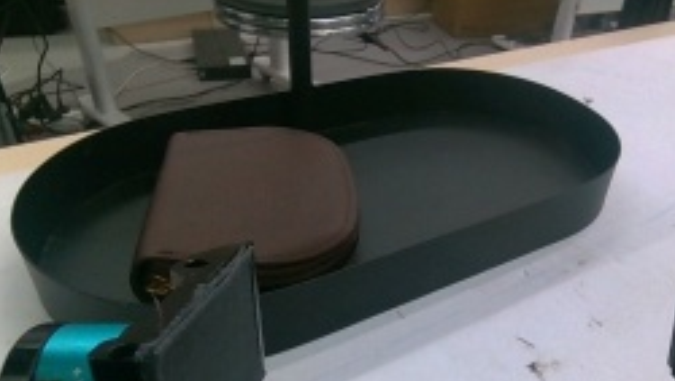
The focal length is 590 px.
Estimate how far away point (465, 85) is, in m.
0.375
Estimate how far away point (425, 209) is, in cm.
30.0
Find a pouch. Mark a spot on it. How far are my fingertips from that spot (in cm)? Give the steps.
Where the fingertips would meet: pixel (466, 311), depth ≈ 11.4 cm
Pouch: pixel (252, 206), depth ≈ 24.3 cm
Forward = object depth − fingertip depth = 24.3 − 11.4 = 12.9 cm
Right of the fingertips ≈ -7.8 cm
Down from the fingertips ≈ -3.5 cm
Straight-line distance = √(forward² + right² + down²) = √(12.9² + (-7.8)² + (-3.5)²) = 15.5 cm
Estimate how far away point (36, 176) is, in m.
0.243
